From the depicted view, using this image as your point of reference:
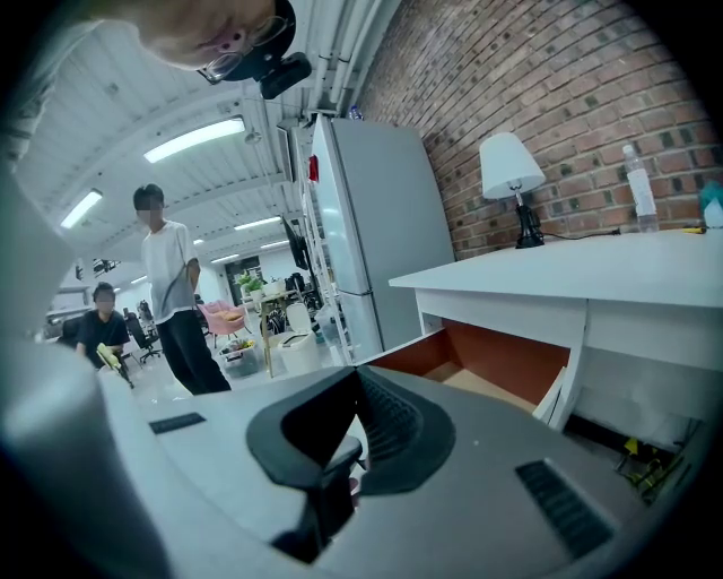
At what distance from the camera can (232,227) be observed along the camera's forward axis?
3.546 metres

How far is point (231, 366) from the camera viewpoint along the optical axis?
139.5 cm

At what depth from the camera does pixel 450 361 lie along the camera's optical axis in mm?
374

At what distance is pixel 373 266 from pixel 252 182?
3.341 m

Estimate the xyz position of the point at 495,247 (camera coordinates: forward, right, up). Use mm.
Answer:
(618, 603, 171)

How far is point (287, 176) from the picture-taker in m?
2.581

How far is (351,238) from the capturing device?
63.3 cm

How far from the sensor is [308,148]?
1147 millimetres

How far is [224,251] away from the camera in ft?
11.809

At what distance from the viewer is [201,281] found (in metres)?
3.705

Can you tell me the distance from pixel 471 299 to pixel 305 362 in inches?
44.11

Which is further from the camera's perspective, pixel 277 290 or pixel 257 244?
pixel 257 244

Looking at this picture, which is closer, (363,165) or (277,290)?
(363,165)

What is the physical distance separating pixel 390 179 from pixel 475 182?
39.0cm

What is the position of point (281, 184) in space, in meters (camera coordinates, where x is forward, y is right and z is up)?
(3.027, -1.526, 2.065)

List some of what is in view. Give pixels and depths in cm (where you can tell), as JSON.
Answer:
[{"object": "lamp", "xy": [511, 171]}, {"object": "white bench", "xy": [588, 273]}, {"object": "drawer", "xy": [497, 368], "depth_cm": 23.9}, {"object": "brick wall", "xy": [542, 80]}, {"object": "grey fridge", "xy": [379, 227], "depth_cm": 66.9}]

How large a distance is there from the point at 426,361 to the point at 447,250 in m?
0.613

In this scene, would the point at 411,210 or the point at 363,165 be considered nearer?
the point at 363,165
